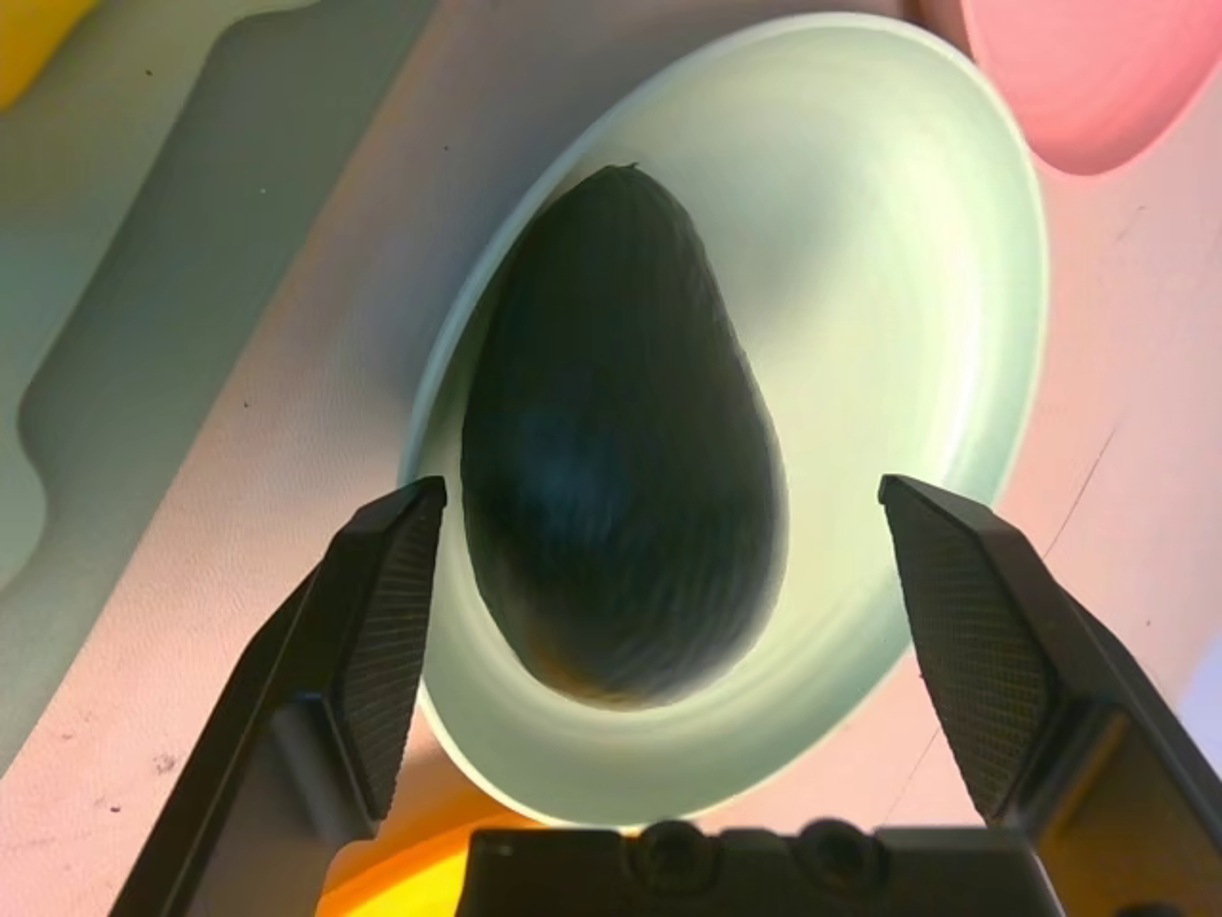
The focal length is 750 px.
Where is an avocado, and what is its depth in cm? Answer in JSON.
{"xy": [621, 459], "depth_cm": 12.4}
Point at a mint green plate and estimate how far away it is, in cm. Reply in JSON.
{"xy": [898, 323], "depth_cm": 21.1}
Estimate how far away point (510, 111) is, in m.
0.134
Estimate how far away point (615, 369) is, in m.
0.123
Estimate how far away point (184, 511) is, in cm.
12.8
